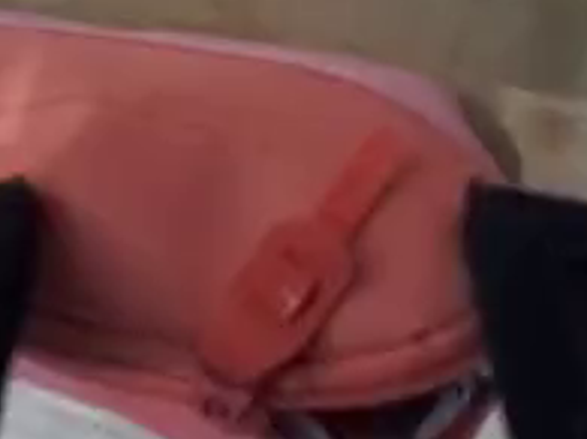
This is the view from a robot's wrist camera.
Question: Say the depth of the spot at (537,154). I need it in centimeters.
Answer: Approximately 25.4 cm

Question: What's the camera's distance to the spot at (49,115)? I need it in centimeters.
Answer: Approximately 23.5 cm

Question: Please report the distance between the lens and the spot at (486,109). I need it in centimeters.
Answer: Approximately 25.2 cm

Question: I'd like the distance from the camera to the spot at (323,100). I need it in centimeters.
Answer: Approximately 22.8 cm

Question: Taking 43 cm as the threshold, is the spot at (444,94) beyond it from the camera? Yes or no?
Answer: No

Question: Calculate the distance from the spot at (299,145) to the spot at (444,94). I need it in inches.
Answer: Approximately 1.7 in

